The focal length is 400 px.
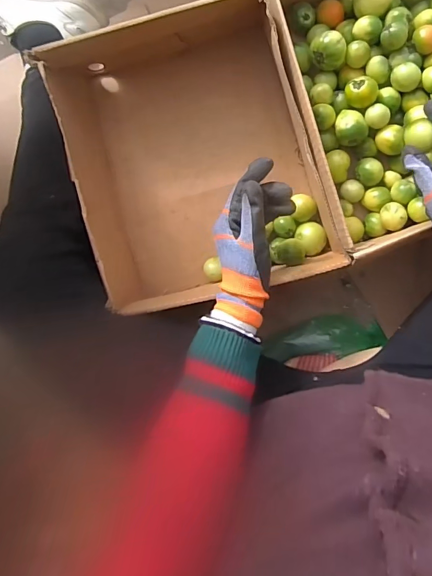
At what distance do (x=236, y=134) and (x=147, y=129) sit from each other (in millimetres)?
127

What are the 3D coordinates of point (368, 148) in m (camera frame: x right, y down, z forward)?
(0.192, -0.178, 0.460)

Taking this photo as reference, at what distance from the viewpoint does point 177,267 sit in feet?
1.883

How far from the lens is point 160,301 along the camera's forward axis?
0.478 m

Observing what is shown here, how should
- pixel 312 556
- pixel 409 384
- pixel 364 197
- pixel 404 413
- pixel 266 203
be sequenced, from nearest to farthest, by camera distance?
1. pixel 312 556
2. pixel 404 413
3. pixel 409 384
4. pixel 266 203
5. pixel 364 197

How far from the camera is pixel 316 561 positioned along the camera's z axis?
0.235 meters

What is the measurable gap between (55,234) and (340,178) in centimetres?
33.8

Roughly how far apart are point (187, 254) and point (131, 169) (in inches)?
5.53

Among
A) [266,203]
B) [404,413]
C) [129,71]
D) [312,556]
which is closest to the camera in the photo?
[312,556]

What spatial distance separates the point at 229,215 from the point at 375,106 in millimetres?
230

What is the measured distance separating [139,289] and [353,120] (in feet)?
1.132

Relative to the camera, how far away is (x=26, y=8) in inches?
21.68

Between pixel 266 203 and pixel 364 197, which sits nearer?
pixel 266 203

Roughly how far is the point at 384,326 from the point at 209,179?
1.099 ft

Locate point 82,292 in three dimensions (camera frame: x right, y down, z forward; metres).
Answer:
(-0.140, -0.005, 0.479)

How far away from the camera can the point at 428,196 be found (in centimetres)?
34.2

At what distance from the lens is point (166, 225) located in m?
0.559

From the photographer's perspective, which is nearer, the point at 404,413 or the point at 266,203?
the point at 404,413

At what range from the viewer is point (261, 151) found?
531 mm

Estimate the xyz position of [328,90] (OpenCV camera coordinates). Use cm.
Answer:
(14.0, -24.9, 44.6)

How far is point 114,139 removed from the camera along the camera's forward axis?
55.3 centimetres

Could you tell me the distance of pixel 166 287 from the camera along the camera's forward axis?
575 mm

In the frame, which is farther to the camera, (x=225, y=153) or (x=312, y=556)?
(x=225, y=153)
